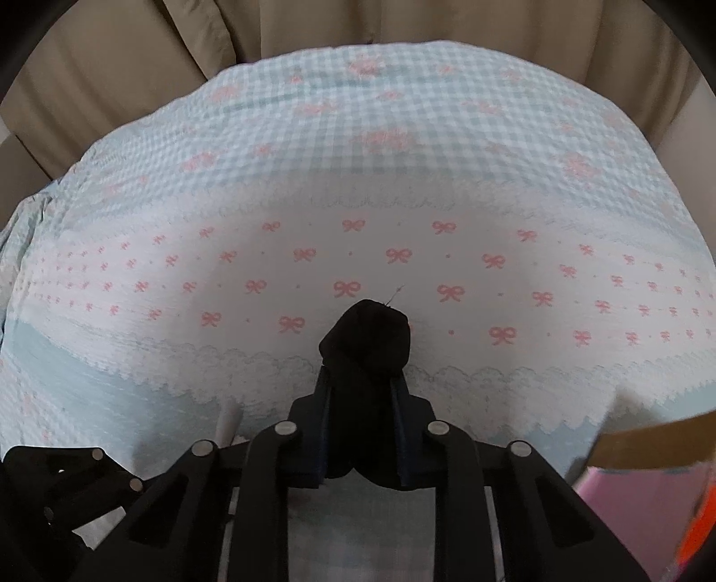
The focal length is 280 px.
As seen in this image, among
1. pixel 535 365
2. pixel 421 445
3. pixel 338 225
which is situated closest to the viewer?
pixel 421 445

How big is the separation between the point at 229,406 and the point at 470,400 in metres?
0.126

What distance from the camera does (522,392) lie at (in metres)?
0.120

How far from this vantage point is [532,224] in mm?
158

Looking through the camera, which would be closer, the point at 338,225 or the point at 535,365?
the point at 535,365

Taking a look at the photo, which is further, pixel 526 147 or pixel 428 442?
pixel 526 147

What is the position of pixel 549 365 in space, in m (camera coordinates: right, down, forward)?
(0.107, 0.034, 0.123)

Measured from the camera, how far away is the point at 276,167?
0.202 m

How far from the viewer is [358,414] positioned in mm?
96

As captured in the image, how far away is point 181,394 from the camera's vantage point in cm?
13.6

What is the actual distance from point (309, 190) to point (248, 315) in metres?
0.100

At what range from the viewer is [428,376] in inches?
5.08

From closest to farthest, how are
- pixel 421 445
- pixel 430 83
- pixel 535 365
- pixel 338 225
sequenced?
pixel 421 445
pixel 535 365
pixel 338 225
pixel 430 83

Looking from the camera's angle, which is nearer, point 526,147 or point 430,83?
point 526,147

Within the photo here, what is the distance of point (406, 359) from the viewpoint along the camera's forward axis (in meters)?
0.111

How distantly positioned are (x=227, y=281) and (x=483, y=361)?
0.520 feet

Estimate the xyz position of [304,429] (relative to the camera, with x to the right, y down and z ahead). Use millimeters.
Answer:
(-17, 39, 78)

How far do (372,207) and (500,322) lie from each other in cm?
10.7

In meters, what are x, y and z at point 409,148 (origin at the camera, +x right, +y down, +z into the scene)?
(0.042, -0.127, 0.197)

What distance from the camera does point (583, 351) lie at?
0.402ft

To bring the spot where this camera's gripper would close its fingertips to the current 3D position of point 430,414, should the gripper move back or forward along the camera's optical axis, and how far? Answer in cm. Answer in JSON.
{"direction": "back", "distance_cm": 4.4}

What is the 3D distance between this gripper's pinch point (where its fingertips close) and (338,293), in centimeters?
4.9

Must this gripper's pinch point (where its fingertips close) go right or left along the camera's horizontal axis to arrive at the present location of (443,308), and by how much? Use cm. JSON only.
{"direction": "right", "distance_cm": 4.5}

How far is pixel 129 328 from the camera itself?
0.516 feet

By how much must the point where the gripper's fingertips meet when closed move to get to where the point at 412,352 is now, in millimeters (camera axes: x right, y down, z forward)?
(27, -12, 5)

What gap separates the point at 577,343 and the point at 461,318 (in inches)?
3.16

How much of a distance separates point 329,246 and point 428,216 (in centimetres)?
6.6
